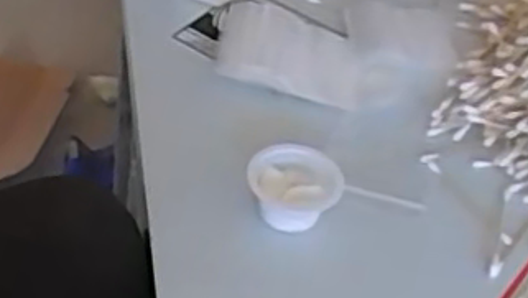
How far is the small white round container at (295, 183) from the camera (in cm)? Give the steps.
Opposite edges: (246, 182), (344, 182)
Physical size ≈ 5.8 cm
Size in pixels = 344 - 246 = 98 px
Focal length ≈ 930 px
Depth = focal length × physical size / size in pixels = 930 × 5.8 / 98 = 55.0 cm
